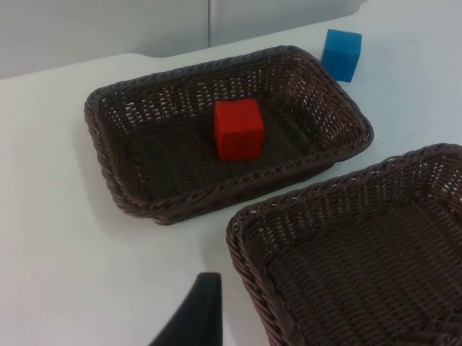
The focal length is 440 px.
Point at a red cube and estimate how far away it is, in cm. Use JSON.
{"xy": [240, 128], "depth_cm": 48.4}
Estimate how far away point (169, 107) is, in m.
0.55
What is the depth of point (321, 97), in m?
0.55
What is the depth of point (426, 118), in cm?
61.0
